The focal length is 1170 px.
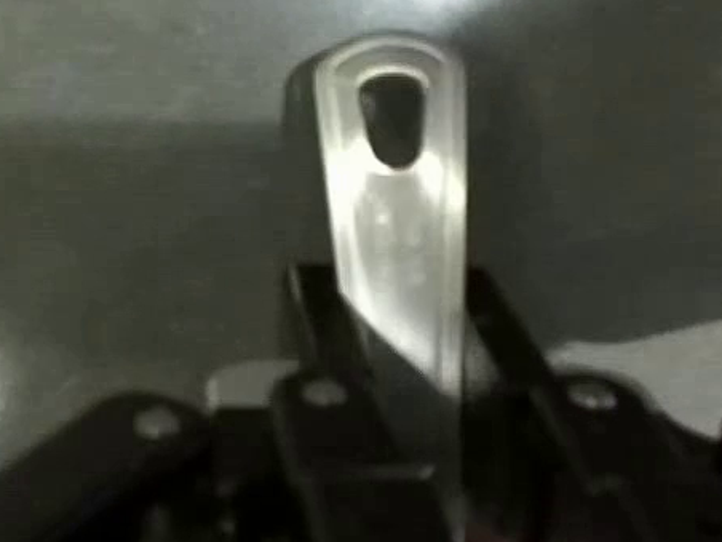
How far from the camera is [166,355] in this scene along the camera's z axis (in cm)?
18.4

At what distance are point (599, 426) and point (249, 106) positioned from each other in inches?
3.03

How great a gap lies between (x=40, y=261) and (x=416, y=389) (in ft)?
0.205

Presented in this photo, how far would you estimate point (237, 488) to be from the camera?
119 millimetres

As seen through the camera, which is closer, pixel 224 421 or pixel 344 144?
pixel 224 421

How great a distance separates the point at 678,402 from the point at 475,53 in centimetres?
6.4

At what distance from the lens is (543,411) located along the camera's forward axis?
0.134 metres

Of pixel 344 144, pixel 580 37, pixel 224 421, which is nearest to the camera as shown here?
pixel 224 421

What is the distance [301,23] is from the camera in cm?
17.7

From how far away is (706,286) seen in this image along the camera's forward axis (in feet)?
0.636

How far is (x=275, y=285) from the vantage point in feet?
0.605

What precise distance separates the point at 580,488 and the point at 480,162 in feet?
0.247

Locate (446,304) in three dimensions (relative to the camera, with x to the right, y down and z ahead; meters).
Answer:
(0.011, 0.004, 0.161)

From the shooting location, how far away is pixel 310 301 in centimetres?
15.5

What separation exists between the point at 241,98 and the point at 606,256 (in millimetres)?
62

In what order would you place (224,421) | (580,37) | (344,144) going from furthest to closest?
(580,37) → (344,144) → (224,421)

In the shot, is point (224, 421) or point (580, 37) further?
point (580, 37)

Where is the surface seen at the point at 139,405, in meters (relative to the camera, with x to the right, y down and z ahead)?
(-0.023, 0.014, 0.119)

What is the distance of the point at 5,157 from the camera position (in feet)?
0.572

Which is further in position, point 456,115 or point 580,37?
point 580,37

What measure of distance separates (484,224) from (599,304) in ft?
0.073

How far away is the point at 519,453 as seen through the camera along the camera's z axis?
142mm

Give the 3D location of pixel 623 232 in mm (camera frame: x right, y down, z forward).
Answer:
(40, -6, 191)
